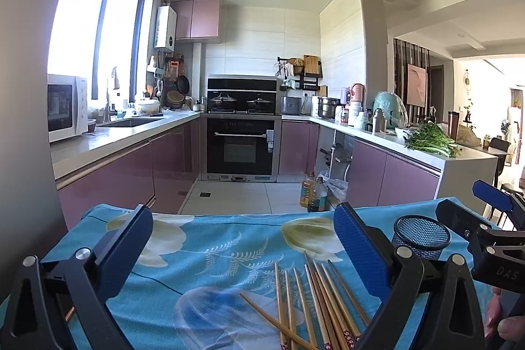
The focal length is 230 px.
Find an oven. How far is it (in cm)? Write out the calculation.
Location: (240, 145)
Endpoints: (202, 146), (279, 148)
Span in pixels = √((279 - 202)² + (148 - 146)²) = 77 px
Physical span ≈ 87.6 cm
Depth = focal length × physical span / span in pixels = 230 × 87.6 / 77 = 261.7 cm
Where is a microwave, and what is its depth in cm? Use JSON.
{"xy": [66, 91], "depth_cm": 64.3}
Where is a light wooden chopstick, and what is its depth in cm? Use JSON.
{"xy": [267, 317], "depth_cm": 20.1}
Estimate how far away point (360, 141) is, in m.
1.343
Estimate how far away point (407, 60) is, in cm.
290.2
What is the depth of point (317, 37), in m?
2.847
